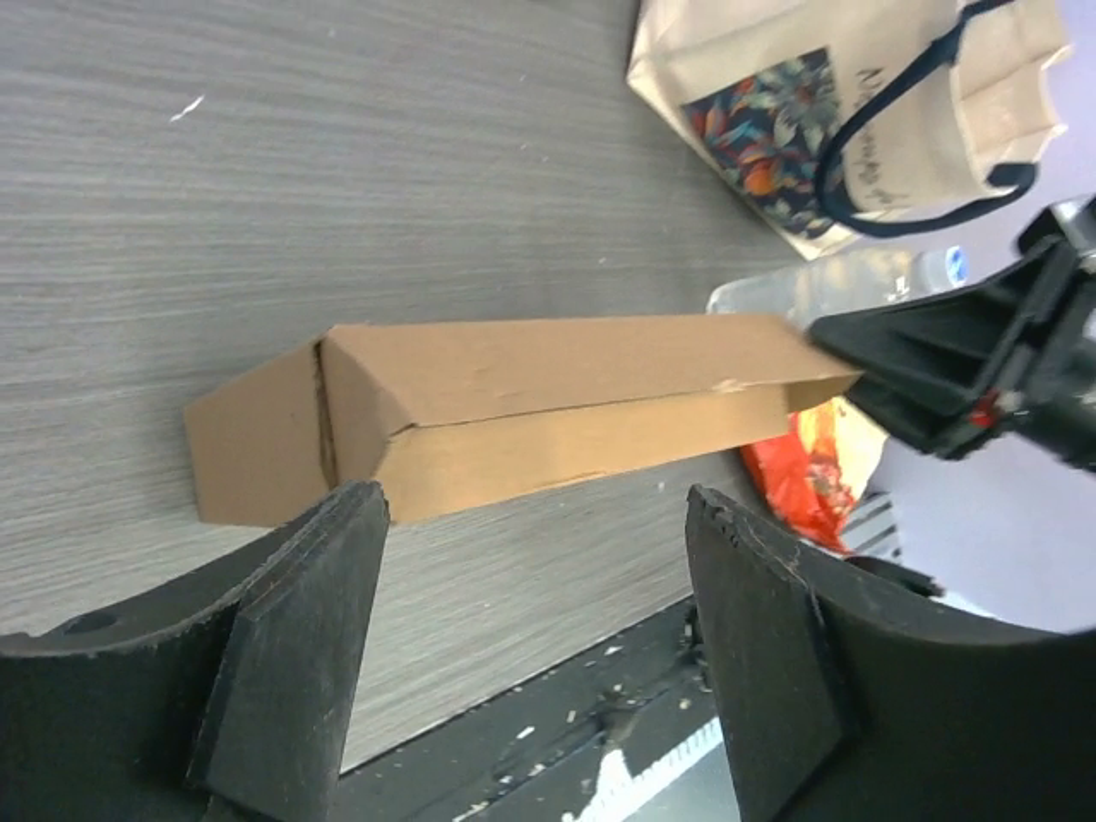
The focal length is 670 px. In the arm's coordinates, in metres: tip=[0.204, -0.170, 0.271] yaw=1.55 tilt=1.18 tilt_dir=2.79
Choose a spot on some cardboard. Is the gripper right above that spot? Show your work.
Cardboard: at (466, 415)
Where the gripper would land: (222, 521)
Gap right in the picture ≈ 0.004 m
Gap up in the picture ≈ 0.024 m
Picture right, in the arm's axes = (cos(yaw), sin(yaw)) = (cos(1.55), sin(1.55)) = (0.021, 1.000)
Picture up, in the arm's axes = (-sin(yaw), cos(yaw)) = (-1.000, 0.021)
Move = gap right × picture right + gap up × picture up = 0.004 × (0.021, 1.000) + 0.024 × (-1.000, 0.021) = (-0.024, 0.005) m
New position = tip + move = (0.204, -0.170) + (-0.024, 0.005) = (0.180, -0.165) m
Length of the move = √((-0.024)² + 0.005²) = 0.025 m
Lined up (within 0.02 m)? 0.025 ≥ 0.02, so no
